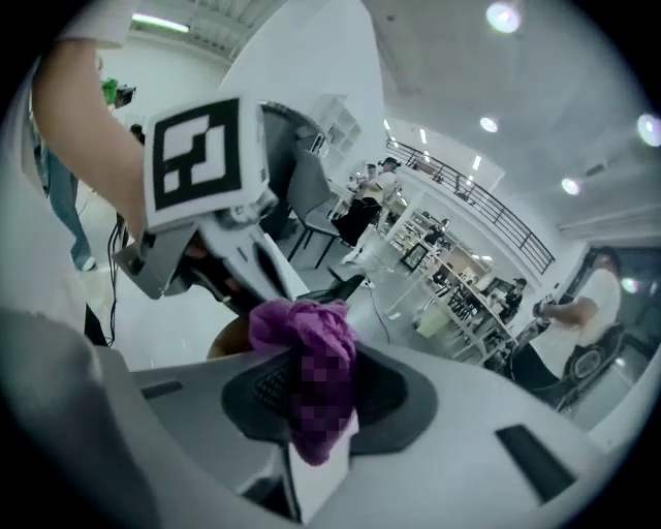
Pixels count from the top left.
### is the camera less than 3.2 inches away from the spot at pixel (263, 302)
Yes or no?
no

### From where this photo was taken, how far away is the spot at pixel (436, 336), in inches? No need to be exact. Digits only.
63

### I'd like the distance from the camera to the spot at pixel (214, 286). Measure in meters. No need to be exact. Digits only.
0.09

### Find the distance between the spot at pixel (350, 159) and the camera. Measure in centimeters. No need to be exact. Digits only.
253

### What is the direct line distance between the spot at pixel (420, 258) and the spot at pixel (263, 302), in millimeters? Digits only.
3945

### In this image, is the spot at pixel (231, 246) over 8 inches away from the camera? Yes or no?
no

